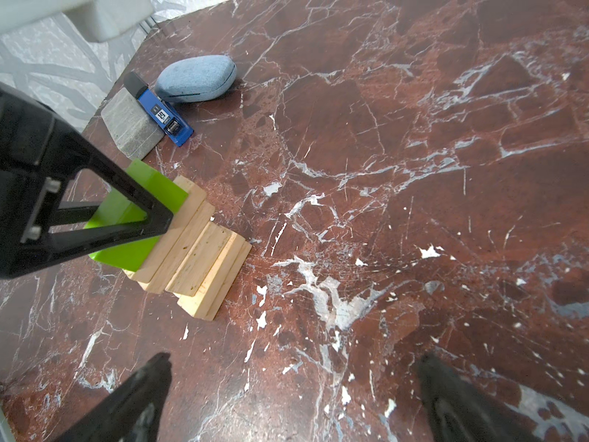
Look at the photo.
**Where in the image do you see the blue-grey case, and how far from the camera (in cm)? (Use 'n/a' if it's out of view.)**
(196, 78), 35 cm

